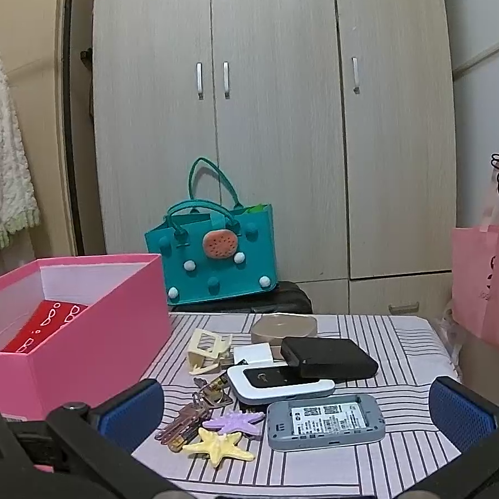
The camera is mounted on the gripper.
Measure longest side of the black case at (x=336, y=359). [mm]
95 mm
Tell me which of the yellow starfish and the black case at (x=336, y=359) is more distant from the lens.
the black case
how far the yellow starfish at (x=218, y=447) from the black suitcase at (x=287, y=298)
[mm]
748 mm
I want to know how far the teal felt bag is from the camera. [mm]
956 mm
